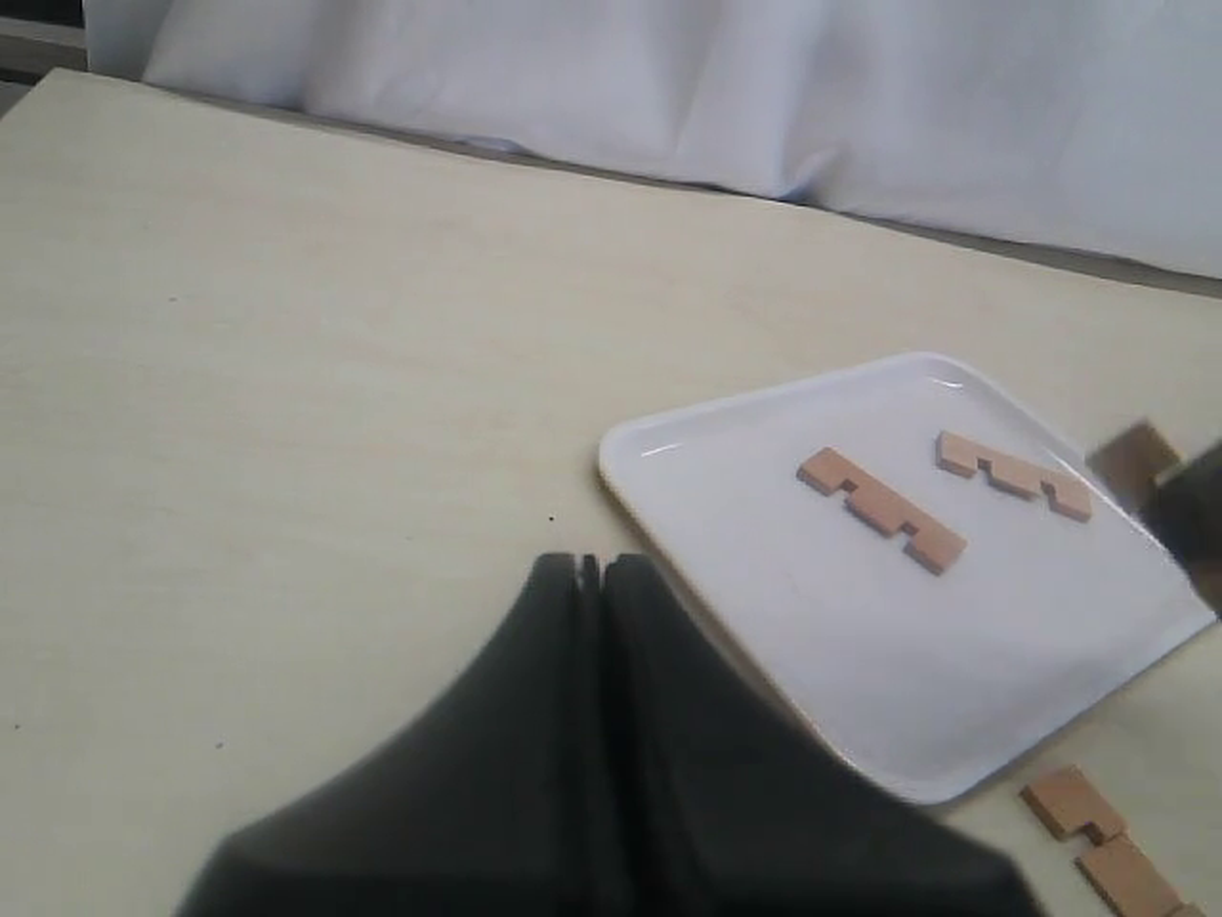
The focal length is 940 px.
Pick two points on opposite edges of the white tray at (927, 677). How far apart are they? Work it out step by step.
Actual size ~ 19.7 cm
Edge pixels: (775, 388), (1059, 725)
Apparent size = sqrt((1059 - 775)**2 + (725 - 388)**2) = 441 px
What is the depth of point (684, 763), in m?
0.07
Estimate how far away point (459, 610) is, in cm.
33.1
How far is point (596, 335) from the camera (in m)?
0.50
